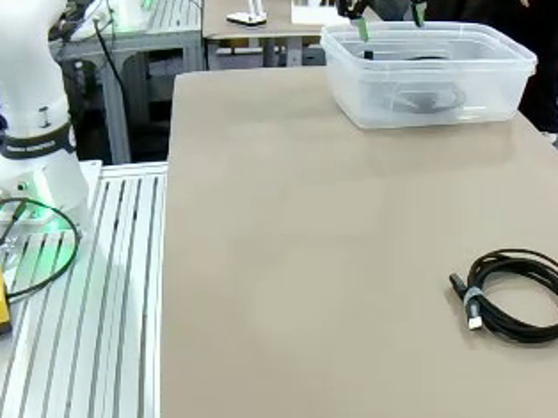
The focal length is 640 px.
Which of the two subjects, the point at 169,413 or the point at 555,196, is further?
the point at 555,196

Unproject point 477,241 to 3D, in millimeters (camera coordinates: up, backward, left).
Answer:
(-35, -736, -233)

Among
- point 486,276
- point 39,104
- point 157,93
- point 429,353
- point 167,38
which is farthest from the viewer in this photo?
point 157,93

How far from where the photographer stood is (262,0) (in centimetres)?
230.1

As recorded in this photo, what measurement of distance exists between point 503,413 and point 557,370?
8.2 cm

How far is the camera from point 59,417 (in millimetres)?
702

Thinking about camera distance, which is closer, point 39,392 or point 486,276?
point 486,276

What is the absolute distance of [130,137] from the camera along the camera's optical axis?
8.359ft

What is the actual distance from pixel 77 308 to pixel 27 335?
8.2 cm

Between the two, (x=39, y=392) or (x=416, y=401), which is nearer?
(x=416, y=401)

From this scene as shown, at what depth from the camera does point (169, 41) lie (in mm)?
2070

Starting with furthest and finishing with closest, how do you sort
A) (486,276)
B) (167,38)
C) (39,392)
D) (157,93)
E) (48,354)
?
(157,93) > (167,38) > (48,354) > (39,392) > (486,276)

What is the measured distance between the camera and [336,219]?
30.40 inches

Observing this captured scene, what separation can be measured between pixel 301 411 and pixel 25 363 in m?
0.433

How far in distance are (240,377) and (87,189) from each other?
656mm

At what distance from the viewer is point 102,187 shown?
3.777 ft

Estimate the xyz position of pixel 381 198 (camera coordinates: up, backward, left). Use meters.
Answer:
(0.015, -0.814, -0.129)

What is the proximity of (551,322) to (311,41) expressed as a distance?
1635 mm

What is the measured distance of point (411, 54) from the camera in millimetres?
1136

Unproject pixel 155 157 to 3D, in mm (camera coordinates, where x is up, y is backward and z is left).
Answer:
(214, -2576, 500)

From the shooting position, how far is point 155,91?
112.57 inches

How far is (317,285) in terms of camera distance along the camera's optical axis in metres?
0.668

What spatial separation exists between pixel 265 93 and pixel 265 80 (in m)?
0.060
